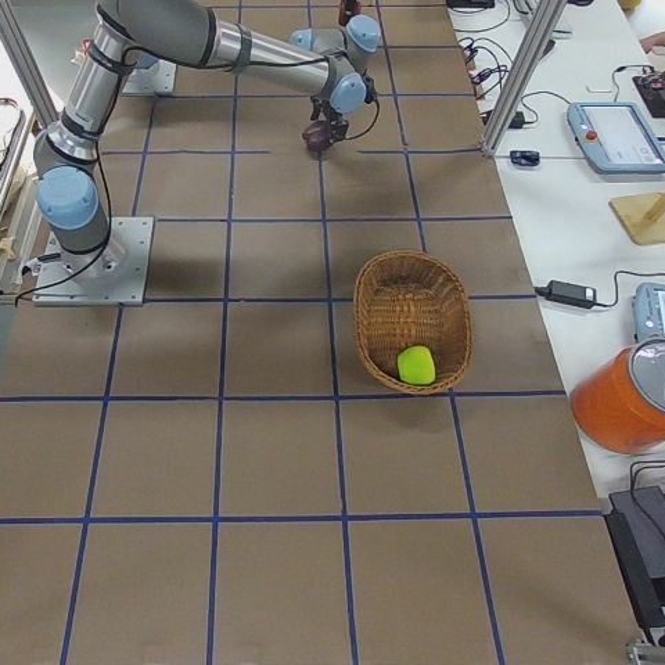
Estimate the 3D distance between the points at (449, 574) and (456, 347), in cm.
43.1
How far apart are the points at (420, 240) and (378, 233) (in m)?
0.103
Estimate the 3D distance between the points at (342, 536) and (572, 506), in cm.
43.4
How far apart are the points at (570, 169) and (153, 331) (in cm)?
127.0
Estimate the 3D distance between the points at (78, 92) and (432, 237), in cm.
85.4
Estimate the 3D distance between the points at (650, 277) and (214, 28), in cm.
120.4
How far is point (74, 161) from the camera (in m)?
1.083
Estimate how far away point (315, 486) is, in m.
0.974
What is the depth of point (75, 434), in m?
1.028
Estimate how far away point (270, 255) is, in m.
1.245
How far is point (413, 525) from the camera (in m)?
0.936
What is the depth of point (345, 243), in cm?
126.1
